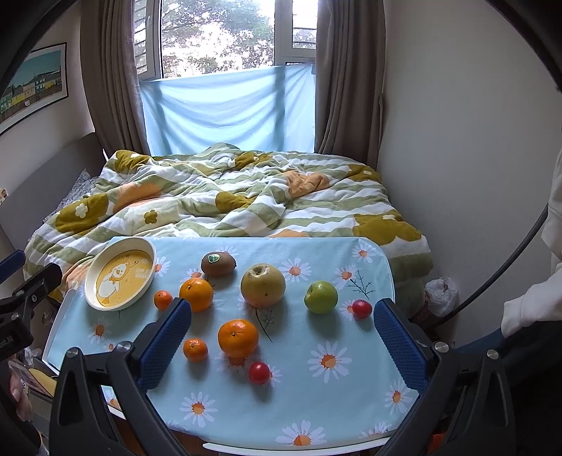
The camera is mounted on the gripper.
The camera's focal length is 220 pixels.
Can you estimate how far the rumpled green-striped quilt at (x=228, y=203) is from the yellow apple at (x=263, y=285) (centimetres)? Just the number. 58.8
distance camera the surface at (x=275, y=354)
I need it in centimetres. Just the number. 28.8
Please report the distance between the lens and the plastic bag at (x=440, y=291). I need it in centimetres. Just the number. 63.8
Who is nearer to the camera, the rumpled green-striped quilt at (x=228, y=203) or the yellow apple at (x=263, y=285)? yellow apple
